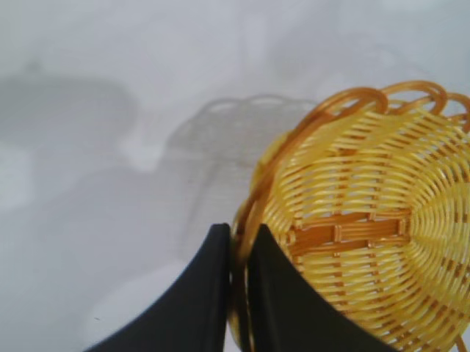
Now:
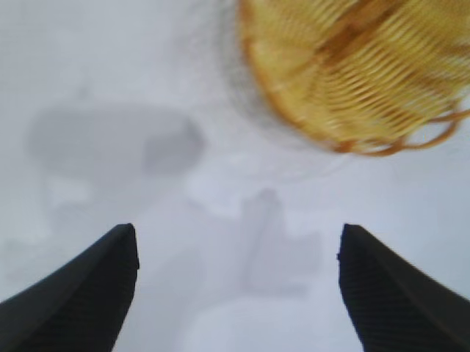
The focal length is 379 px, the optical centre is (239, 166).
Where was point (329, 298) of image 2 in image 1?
out of view
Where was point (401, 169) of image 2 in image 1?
out of view
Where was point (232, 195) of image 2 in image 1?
out of view
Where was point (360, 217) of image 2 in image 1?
out of view
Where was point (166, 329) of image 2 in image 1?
out of view
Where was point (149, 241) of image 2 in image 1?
out of view
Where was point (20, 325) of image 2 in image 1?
on the gripper
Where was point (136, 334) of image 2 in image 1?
out of view
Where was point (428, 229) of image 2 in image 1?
out of view
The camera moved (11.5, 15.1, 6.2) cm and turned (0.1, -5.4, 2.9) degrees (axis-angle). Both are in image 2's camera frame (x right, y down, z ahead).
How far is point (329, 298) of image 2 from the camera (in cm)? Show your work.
Match in image 1: out of view, so can't triangulate
Depth by eye ≈ 23.4 cm
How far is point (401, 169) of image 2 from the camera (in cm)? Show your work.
Match in image 1: out of view, so can't triangulate
Depth by eye ≈ 23.6 cm
